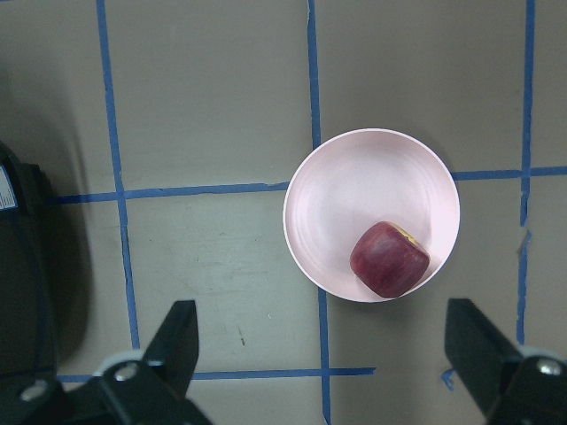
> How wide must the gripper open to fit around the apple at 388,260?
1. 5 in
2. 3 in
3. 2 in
2. 3 in
